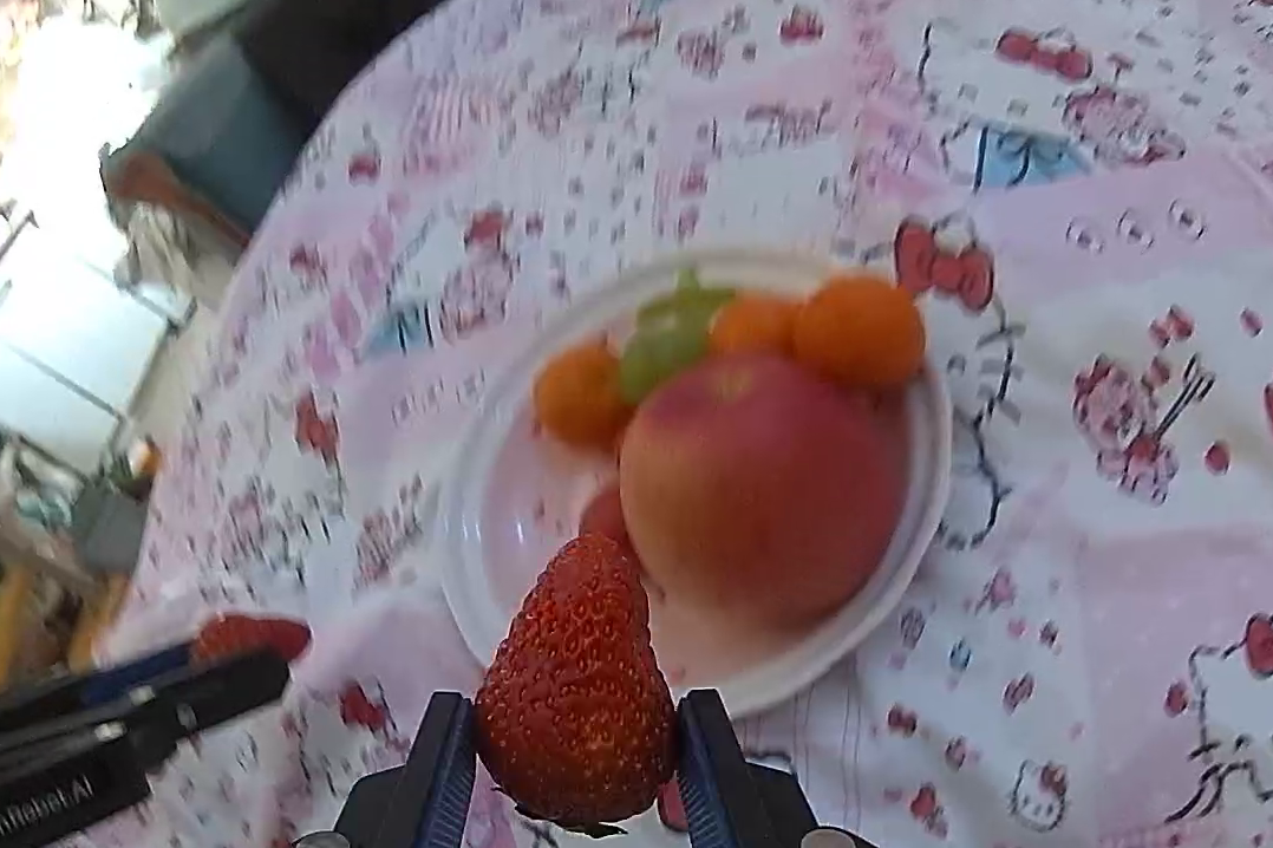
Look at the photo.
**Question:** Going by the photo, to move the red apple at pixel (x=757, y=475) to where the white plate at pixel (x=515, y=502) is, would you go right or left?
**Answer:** left

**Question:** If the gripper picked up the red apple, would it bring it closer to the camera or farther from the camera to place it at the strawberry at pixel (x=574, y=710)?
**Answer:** closer

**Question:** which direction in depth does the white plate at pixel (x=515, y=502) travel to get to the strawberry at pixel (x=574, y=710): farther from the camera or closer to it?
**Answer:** closer

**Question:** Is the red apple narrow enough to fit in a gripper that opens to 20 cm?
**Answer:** yes

